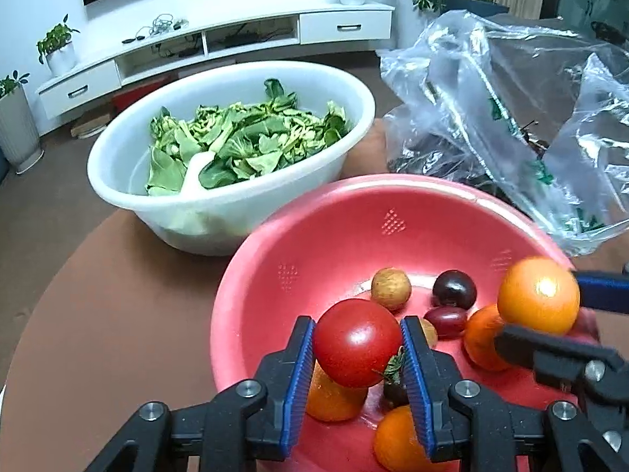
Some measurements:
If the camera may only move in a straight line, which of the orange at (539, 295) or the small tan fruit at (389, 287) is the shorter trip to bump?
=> The orange.
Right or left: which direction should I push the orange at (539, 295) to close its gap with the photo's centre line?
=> Left.
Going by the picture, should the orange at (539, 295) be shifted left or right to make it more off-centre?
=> Right.
